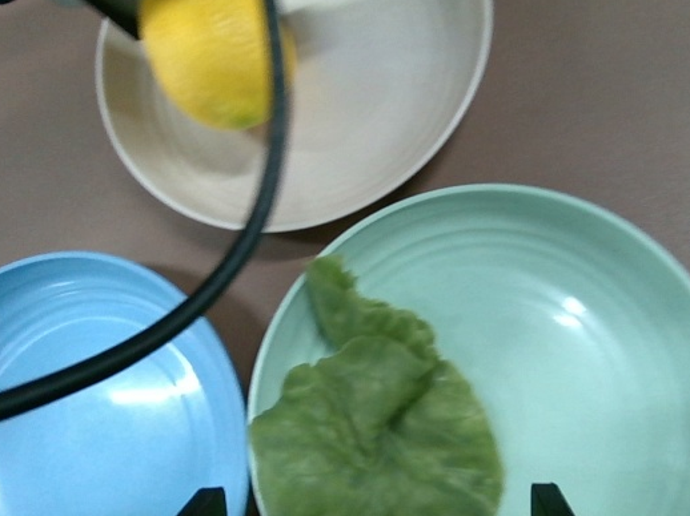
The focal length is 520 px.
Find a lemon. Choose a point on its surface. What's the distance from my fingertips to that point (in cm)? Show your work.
Where the fingertips would meet: pixel (380, 492), depth: about 16.4 cm
Lemon: pixel (203, 31), depth: about 19.9 cm
Forward = object depth - fingertip depth = 19.9 - 16.4 = 3.5 cm
Right of the fingertips: about -7.2 cm
Down from the fingertips: about -16.7 cm
Total distance = sqrt(forward^2 + right^2 + down^2) = sqrt(3.5^2 + (-7.2)^2 + (-16.7)^2) = 18.5 cm
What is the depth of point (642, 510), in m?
0.201
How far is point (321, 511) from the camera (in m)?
0.188
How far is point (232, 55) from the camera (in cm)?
20.3
